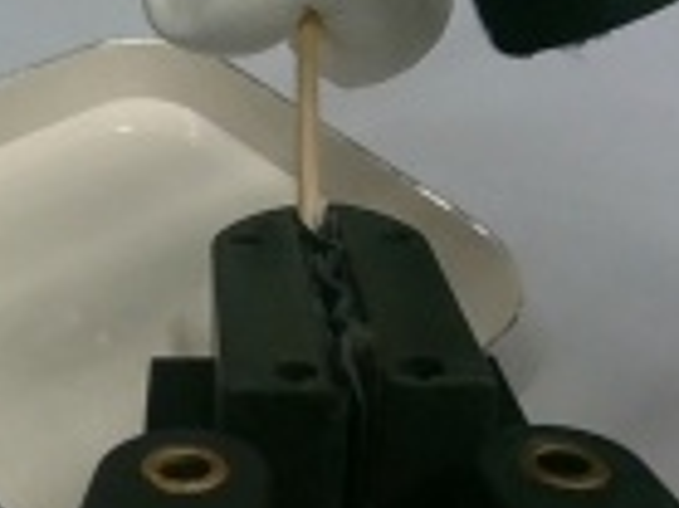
Query: From the camera's point of view, is the point at <251, 398> more than 18 cm away?
Result: No.
Query: The point at <671, 398>: less than 17 cm from camera?
Result: No.
Query: Which object has the greater depth, the point at <124, 285> or the point at <339, 471>? Reply in plain English.
Result: Between the point at <124, 285> and the point at <339, 471>, the one lying at greater depth is the point at <124, 285>.
Query: Guess how far the point at <139, 75> is from the lens. Reply in plain English.
Result: The camera is separated from the point at <139, 75> by 32.4 cm.
Query: Could you figure out which of the point at <197, 275> and the point at <85, 471> is farther away? Reply in plain English.
Result: Comparing the point at <197, 275> with the point at <85, 471>, the object at greater depth is the point at <197, 275>.
